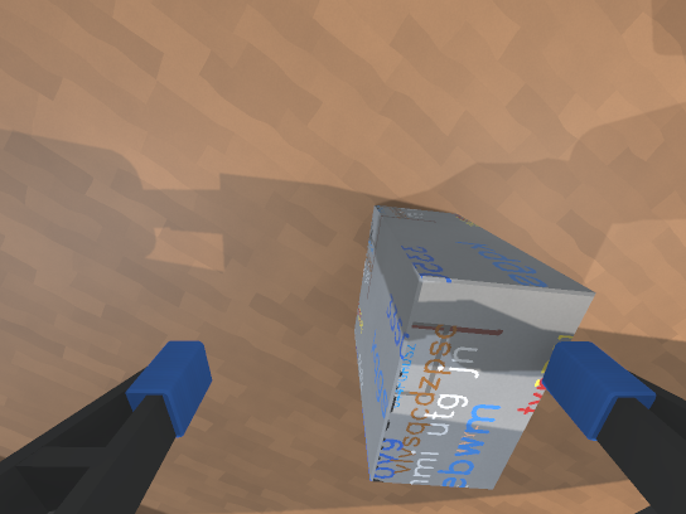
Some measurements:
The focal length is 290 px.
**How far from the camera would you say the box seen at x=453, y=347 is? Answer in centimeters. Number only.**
8.0

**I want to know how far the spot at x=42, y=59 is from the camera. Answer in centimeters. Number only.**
13.1

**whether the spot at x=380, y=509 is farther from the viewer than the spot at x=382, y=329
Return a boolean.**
True

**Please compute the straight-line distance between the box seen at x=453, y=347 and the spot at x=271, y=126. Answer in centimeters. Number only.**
12.8

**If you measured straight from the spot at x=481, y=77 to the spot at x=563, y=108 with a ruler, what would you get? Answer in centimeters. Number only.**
4.4

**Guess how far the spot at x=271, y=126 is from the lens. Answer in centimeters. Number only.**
14.4

